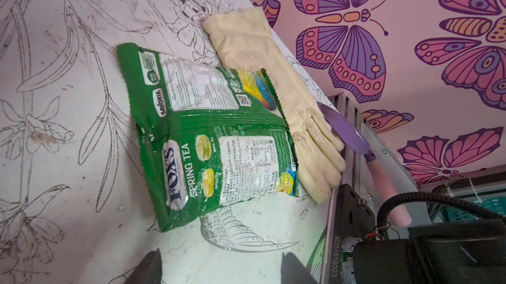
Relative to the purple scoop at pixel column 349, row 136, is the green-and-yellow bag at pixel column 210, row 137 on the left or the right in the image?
Left.
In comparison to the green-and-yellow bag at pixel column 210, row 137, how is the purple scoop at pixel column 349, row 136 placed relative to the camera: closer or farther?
Farther.
